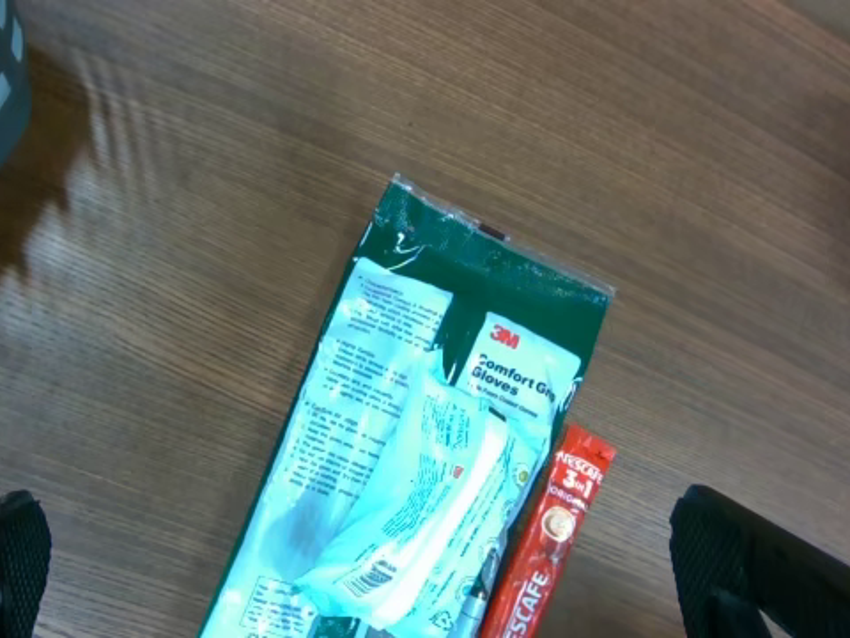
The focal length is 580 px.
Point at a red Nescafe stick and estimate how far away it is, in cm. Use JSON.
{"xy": [587, 454], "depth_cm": 30.5}
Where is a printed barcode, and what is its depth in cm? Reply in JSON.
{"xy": [378, 576], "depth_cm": 24.0}
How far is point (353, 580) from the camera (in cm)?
24.0
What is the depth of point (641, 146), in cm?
34.8
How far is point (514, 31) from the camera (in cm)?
34.1
